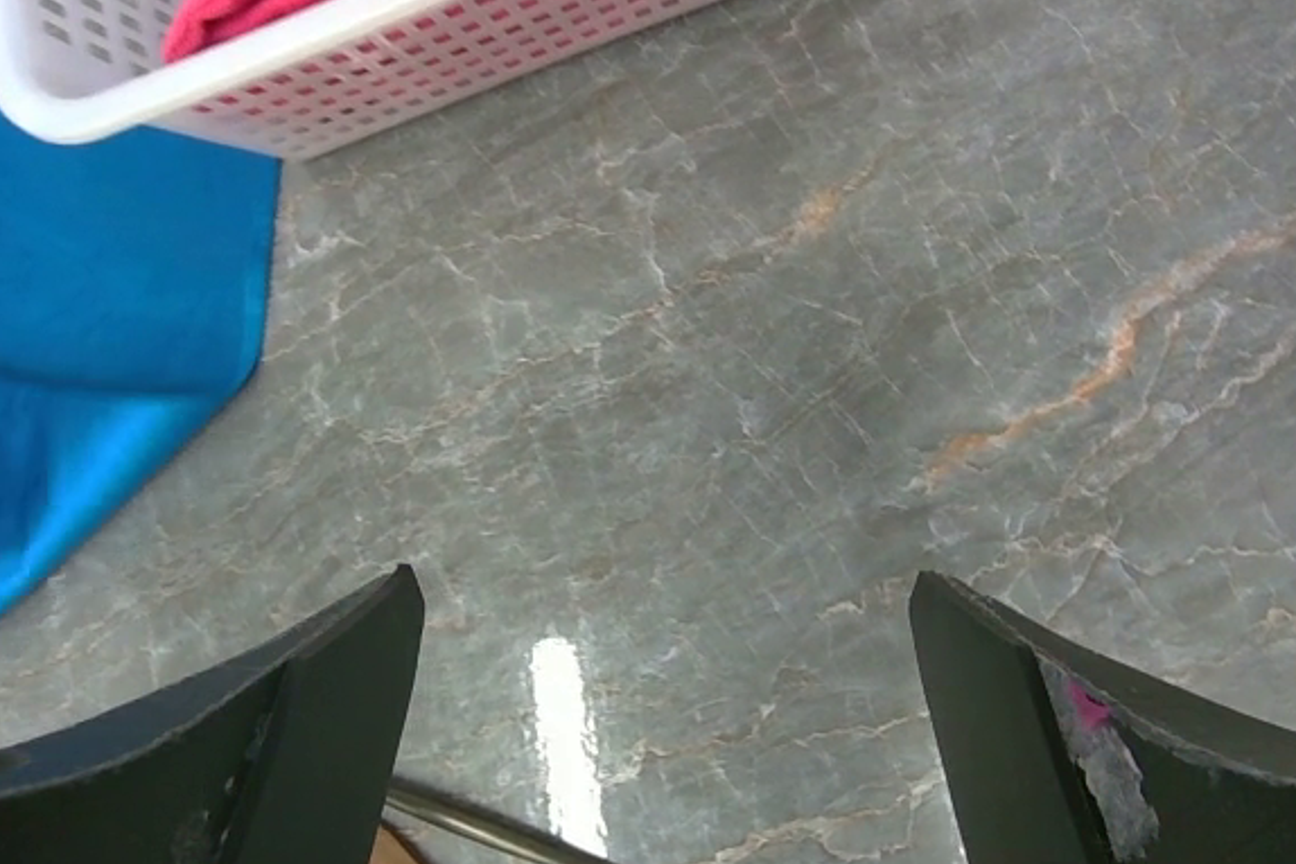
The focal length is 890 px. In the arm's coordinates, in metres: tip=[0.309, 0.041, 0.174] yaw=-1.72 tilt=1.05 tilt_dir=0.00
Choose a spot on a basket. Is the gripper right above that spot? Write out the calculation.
Basket: at (511, 1)
Going straight down, the gripper lands at: (781, 605)
Error right in the image ≈ -0.072 m
Error up in the image ≈ 0.188 m
Image right, in the arm's axes = (cos(yaw), sin(yaw)) = (cos(-1.72), sin(-1.72)) = (-0.149, -0.989)
Image up, in the arm's axes = (-sin(yaw), cos(yaw)) = (0.989, -0.149)
Move = error right × image right + error up × image up = -0.072 × (-0.149, -0.989) + 0.188 × (0.989, -0.149) = (0.197, 0.043) m
Target = tip + move = (0.309, 0.041) + (0.197, 0.043) = (0.506, 0.084) m
Distance to move = √(0.197² + 0.043²) = 0.202 m
Lined up (within 0.02 m)? 0.202 ≥ 0.02, so no
